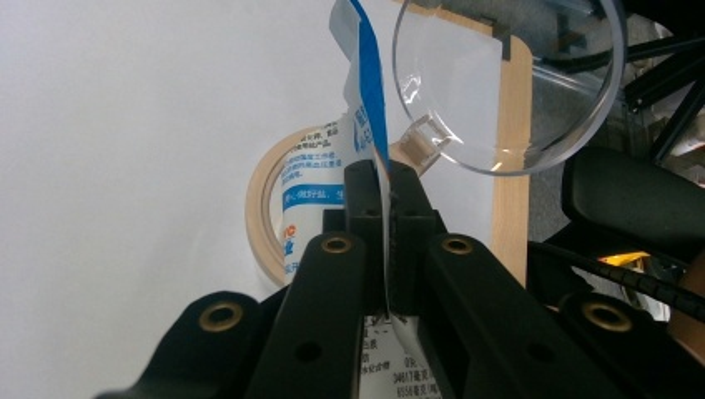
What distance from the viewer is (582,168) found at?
35.4cm

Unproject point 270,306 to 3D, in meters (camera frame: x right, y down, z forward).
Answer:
(-0.016, 0.021, 0.069)

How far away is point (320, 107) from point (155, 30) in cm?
13.4

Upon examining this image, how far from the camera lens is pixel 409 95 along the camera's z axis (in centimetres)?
15.1

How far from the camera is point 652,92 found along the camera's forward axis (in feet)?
3.894

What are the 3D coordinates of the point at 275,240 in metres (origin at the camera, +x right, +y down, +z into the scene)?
(-0.031, 0.016, 0.144)

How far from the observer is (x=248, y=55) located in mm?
277

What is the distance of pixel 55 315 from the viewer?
19.8 cm

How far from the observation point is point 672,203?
13.77 inches

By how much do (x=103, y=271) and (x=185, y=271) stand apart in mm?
45

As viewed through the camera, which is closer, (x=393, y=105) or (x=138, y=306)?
(x=138, y=306)

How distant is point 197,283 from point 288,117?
0.131 metres

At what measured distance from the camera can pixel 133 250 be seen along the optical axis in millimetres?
216

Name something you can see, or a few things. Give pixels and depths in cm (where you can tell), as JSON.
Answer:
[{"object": "clear plastic round scoop", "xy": [517, 92]}, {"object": "beige tape roll", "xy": [260, 206], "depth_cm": 14.8}]

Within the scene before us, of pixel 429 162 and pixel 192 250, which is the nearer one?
pixel 429 162

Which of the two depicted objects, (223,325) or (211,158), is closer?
(223,325)

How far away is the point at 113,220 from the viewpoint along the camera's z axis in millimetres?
219

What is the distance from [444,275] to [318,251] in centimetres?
2.6
